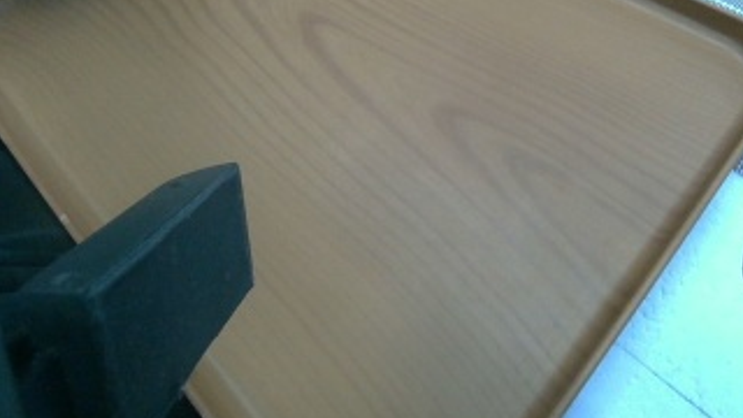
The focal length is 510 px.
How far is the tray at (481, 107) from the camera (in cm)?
22.2
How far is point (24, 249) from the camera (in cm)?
21.1
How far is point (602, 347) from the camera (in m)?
0.16
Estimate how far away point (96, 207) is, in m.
0.22
